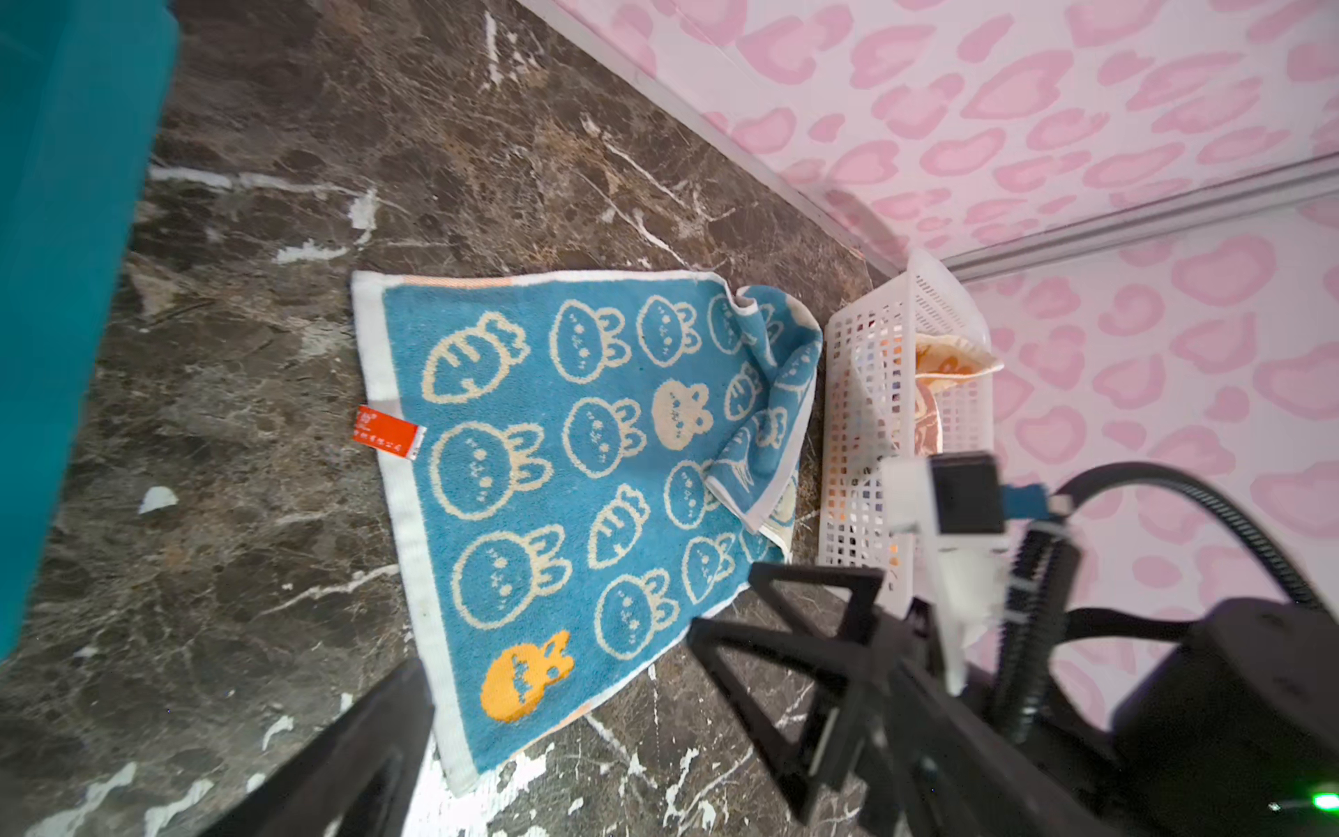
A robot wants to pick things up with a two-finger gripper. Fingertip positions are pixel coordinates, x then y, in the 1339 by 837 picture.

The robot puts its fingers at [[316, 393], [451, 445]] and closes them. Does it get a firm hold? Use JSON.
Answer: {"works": true}

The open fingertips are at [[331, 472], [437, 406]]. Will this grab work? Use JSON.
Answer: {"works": true}

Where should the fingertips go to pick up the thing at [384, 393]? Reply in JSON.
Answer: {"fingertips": [[377, 481], [396, 363]]}

